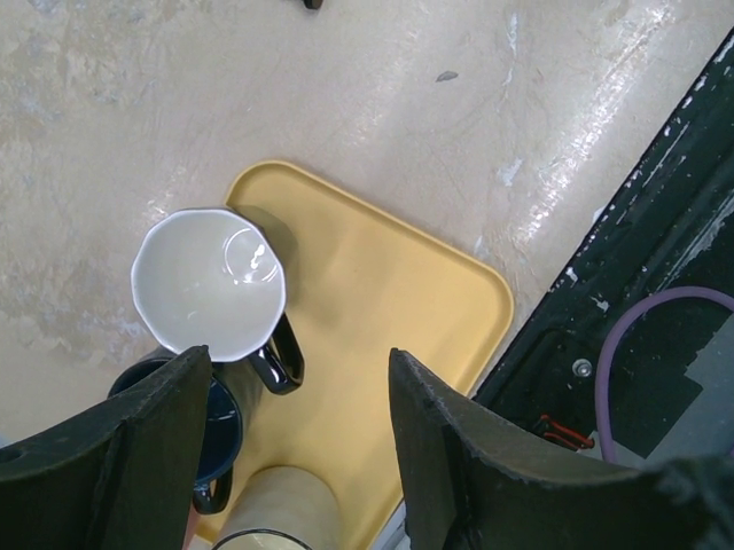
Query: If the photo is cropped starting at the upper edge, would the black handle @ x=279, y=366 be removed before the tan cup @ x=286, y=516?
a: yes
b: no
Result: a
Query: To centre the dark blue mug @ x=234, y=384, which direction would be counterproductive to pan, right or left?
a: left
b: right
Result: b
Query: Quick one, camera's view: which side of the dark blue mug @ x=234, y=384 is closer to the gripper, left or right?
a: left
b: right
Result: b
